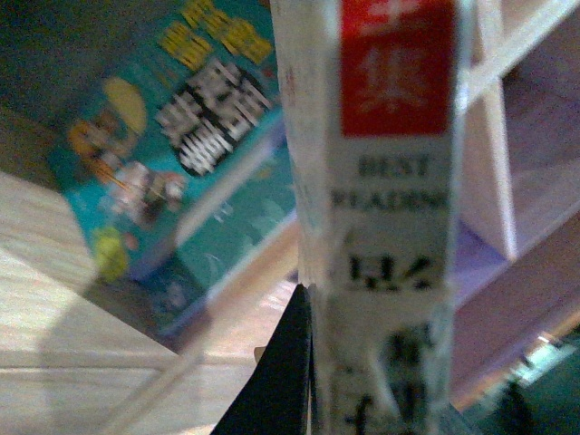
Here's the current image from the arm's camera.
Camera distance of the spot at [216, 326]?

approx. 295 millimetres

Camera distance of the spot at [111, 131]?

approx. 325 millimetres

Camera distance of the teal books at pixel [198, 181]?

approx. 275 millimetres

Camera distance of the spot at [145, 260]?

approx. 295 millimetres

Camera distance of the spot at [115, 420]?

approx. 316 millimetres

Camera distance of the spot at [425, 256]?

approx. 51 millimetres

